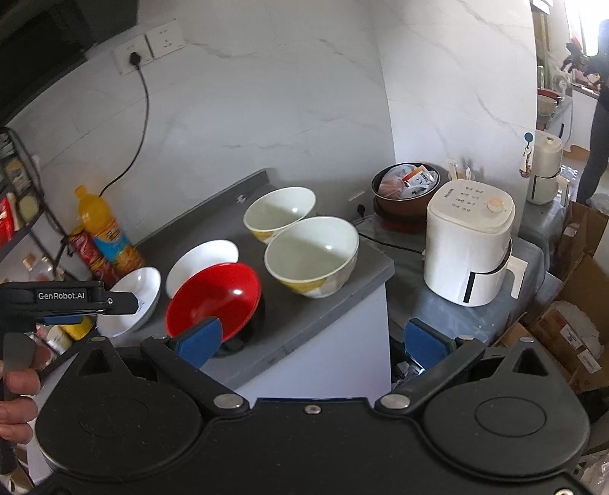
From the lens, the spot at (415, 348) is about eleven centimetres away.
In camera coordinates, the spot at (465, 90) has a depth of sixty-five centimetres.
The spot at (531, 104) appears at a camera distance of forty-nine centimetres.
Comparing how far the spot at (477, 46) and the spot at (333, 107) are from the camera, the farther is the spot at (333, 107).
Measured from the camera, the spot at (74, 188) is fifty-four centimetres away.
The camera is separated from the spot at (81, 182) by fifty-four centimetres.
